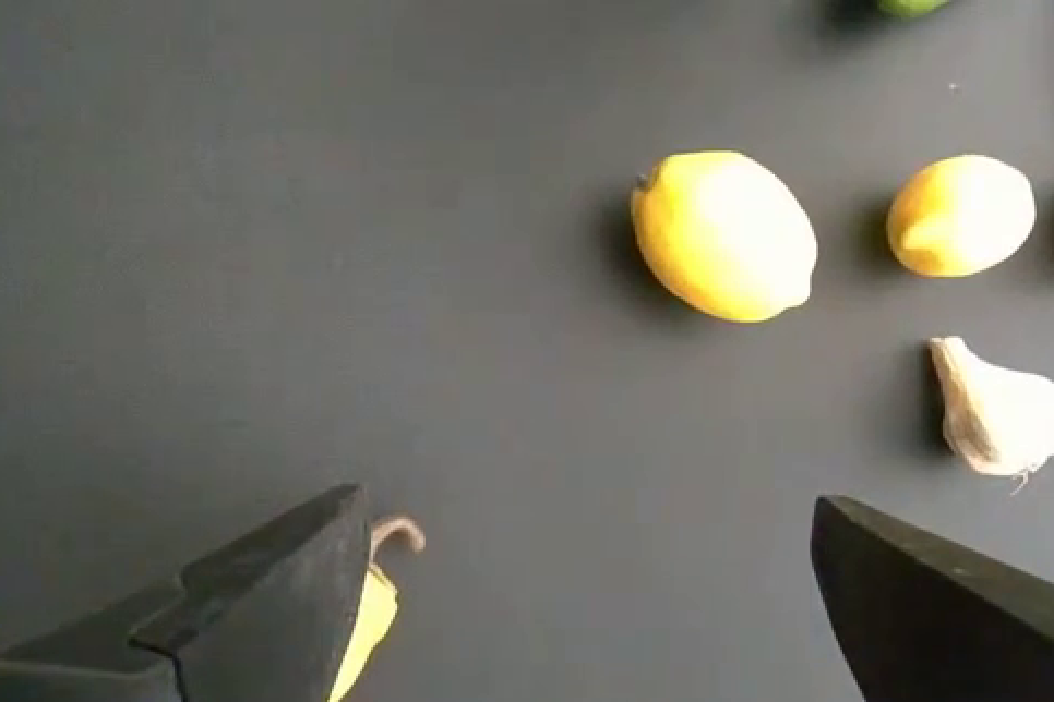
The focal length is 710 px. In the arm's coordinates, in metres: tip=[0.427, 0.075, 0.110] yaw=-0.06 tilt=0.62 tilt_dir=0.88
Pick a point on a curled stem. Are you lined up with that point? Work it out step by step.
Curled stem: at (400, 528)
Spot straight below the gripper: (418, 504)
Error right in the image ~ -0.007 m
Error up in the image ~ -0.007 m
Image right, in the arm's axes = (cos(yaw), sin(yaw)) = (cos(-0.06), sin(-0.06)) = (0.998, -0.060)
Image up, in the arm's axes = (-sin(yaw), cos(yaw)) = (0.060, 0.998)
Move = error right * image right + error up * image up = -0.007 * (0.998, -0.060) + (-0.007) * (0.060, 0.998) = (-0.007, -0.007) m
New position = tip + move = (0.427, 0.075) + (-0.007, -0.007) = (0.420, 0.068) m
Length of the move = sqrt((-0.007)**2 + (-0.007)**2) = 0.010 m
Lined up (within 0.02 m)? 0.010 < 0.02, so yes
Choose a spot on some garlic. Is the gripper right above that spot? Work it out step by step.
Garlic: at (1002, 408)
Spot straight below the gripper: (418, 504)
Error right in the image ~ 0.248 m
Error up in the image ~ 0.039 m
Image right, in the arm's axes = (cos(yaw), sin(yaw)) = (cos(-0.06), sin(-0.06)) = (0.998, -0.060)
Image up, in the arm's axes = (-sin(yaw), cos(yaw)) = (0.060, 0.998)
Move = error right * image right + error up * image up = 0.248 * (0.998, -0.060) + 0.039 * (0.060, 0.998) = (0.250, 0.024) m
New position = tip + move = (0.427, 0.075) + (0.250, 0.024) = (0.677, 0.099) m
Length of the move = sqrt(0.250**2 + 0.024**2) = 0.251 m
Lined up (within 0.02 m)? 0.251 >= 0.02, so no
